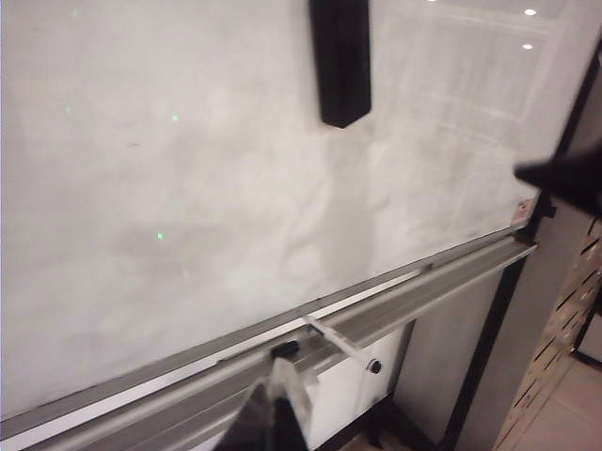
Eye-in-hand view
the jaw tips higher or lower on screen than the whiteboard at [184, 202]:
Lower
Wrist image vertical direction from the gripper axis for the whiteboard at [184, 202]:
Up
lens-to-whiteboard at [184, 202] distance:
35.5 centimetres
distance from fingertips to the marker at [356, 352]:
30.3 centimetres
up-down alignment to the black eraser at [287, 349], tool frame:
18.7 centimetres down
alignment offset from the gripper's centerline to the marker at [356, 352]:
6.6 centimetres right, 18.7 centimetres down
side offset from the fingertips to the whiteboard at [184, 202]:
9.1 centimetres left
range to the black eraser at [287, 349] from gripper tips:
29.7 centimetres
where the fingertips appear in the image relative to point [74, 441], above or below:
Above
